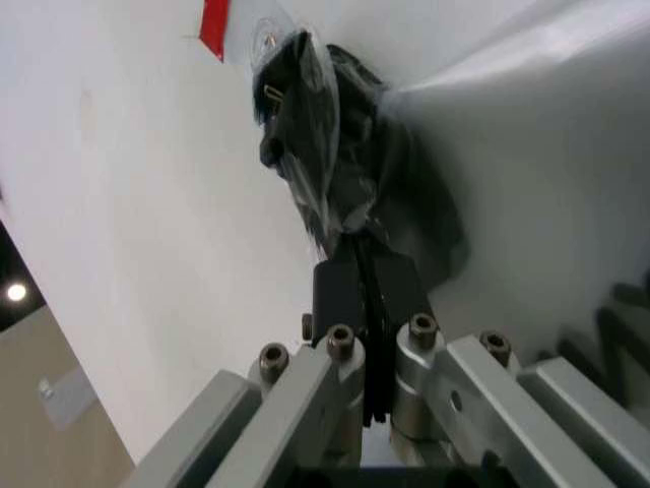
the spot at (x=463, y=359) depth (from camera) (cm) = 8
farther item, the spot at (x=408, y=238) vs the spot at (x=192, y=343) = spot at (x=192, y=343)
measured depth of the spot at (x=234, y=324) (cm) = 31
3D dist the spot at (x=234, y=324) to the spot at (x=408, y=238) (cm) = 20
camera depth of the spot at (x=538, y=106) (cm) = 11
farther from camera (the spot at (x=136, y=299) vs the spot at (x=139, y=42)) = spot at (x=136, y=299)
distance from the spot at (x=192, y=343) to the spot at (x=136, y=299) (cm) = 13
